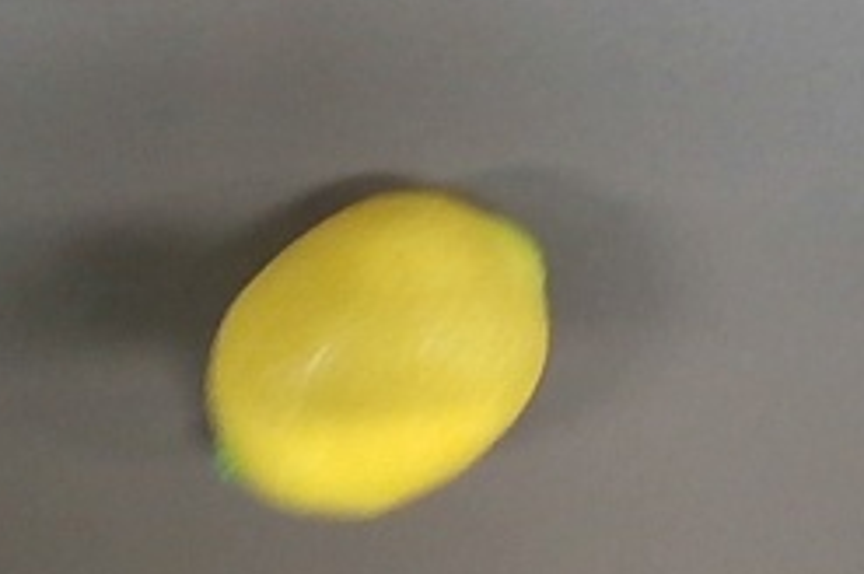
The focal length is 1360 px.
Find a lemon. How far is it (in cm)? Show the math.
Pixel: (379, 355)
Edges: (250, 485), (510, 226)
Size in the image = sqrt((510 - 250)^2 + (485 - 226)^2) = 367 px
True size: about 8.3 cm
Distance = focal length * true size / size in the image = 1360 * 8.3 / 367 = 30.8 cm
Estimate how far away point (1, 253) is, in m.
0.353
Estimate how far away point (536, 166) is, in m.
0.347
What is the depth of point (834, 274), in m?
0.353
